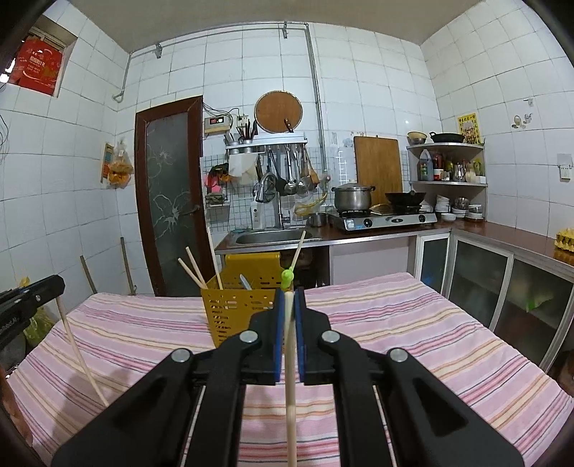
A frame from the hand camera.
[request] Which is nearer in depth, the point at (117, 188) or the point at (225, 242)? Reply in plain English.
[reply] Weighing the point at (117, 188) against the point at (225, 242) for camera distance, the nearer is the point at (225, 242).
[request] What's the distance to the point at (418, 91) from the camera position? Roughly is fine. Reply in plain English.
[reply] The point at (418, 91) has a depth from the camera of 5 feet.
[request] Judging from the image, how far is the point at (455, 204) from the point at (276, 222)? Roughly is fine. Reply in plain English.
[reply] The straight-line distance between the point at (455, 204) and the point at (276, 222) is 5 feet.
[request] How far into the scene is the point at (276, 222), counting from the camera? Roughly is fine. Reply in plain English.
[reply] From the viewpoint of this photo, the point at (276, 222) is 5 feet away.
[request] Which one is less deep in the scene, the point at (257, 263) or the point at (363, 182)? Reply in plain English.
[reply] In this photo, of the point at (257, 263) and the point at (363, 182), the one closer to the camera is the point at (257, 263).
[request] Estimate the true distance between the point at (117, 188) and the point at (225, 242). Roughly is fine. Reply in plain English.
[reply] The real-world distance between the point at (117, 188) and the point at (225, 242) is approximately 4 feet.
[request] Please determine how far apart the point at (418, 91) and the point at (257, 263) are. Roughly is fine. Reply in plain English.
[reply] In the real scene, the point at (418, 91) and the point at (257, 263) are separated by 8 feet, point to point.
